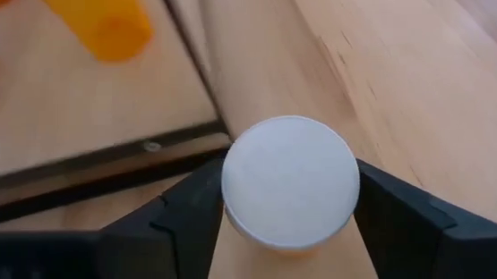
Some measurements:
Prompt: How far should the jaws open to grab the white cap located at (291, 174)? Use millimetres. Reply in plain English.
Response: About 43 millimetres, judging by the image.

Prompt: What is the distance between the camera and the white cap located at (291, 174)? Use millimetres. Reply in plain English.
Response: Looks like 92 millimetres.

